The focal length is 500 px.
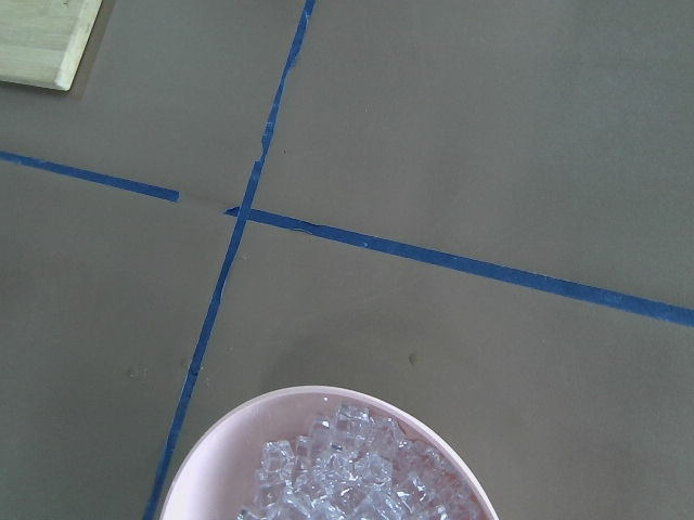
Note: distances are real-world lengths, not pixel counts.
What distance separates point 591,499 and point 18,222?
567 millimetres

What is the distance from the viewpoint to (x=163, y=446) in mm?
412

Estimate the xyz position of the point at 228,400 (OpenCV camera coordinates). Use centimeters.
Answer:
(-9.5, 11.3, 39.8)

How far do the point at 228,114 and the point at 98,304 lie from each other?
213 millimetres

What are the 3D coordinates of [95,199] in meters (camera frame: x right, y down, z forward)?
(-0.246, -0.057, 0.488)

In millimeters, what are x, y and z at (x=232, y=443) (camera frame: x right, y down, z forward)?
(-71, 114, 308)

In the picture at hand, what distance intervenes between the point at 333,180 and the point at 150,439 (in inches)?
10.36

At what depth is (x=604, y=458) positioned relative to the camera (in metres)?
0.302

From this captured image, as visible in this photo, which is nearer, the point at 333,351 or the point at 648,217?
the point at 648,217

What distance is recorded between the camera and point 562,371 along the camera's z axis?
0.318 m

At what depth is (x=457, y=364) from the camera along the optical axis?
0.341 m

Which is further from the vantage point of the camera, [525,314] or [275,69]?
[275,69]

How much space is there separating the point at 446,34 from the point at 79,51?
0.387m

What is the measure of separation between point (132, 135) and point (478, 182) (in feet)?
1.095

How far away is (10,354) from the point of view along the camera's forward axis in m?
0.492

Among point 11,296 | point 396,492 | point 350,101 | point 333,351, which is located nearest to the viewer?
point 396,492

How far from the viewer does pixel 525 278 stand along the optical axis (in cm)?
33.6

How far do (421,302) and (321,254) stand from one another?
88 millimetres

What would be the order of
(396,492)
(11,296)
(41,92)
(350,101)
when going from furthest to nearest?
(41,92), (11,296), (350,101), (396,492)

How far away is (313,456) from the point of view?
32.1cm

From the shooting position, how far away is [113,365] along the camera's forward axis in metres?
0.445

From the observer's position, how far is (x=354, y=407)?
0.304m

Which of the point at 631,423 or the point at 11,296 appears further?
the point at 11,296
